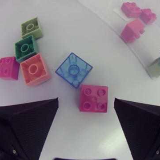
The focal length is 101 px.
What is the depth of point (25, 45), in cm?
11.9
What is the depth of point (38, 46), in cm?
14.2
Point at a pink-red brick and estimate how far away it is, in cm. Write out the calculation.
Pixel: (93, 98)
Edges: (80, 98), (107, 99)
Apparent span = √((107 - 80)² + (99 - 98)²) = 27 px
Real span ≈ 3.1 cm
Depth = focal length · real span / apparent span = 101 · 3.1 / 27 = 11.6 cm
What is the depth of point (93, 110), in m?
0.108
